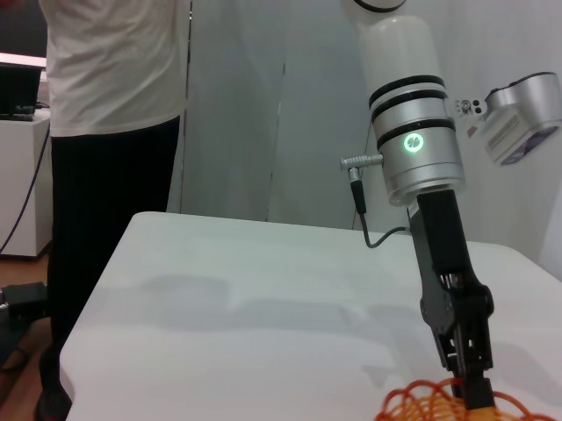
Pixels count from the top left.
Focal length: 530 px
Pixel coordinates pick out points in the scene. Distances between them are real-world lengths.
(1) Measure the spot at (57, 146) to the spot at (82, 55), straight line. Answer in a sentence.
Solution: I get 209 mm.
(2) From the camera's point of view, is the spot at (408, 297) or the spot at (57, 146) farther away? Answer in a sentence.
Solution: The spot at (57, 146) is further away.
(3) Compare the depth of the spot at (27, 257) and the spot at (82, 55); which is closer to the camera? Answer in a sentence.
Solution: The spot at (82, 55) is nearer.
(4) Tell me how far into the scene the spot at (96, 67) sits, measured from the camera. Tell me briefly.
Solution: Approximately 1011 mm.
(5) Depth estimate for the spot at (275, 123), please. Answer in a sentence.
Solution: It's 1882 mm away.
(6) Work out how far the spot at (408, 297) is from the spot at (27, 257). Answer in a sentence.
Solution: They're about 1781 mm apart.
(7) How far away does the spot at (460, 272) sit from the point where this was shot? Tell me briefly.
Solution: About 373 mm from the camera.
(8) How far apart are the spot at (460, 272) and the spot at (96, 67) in real space, point to point? Answer in a sentence.
Solution: That's roughly 859 mm.
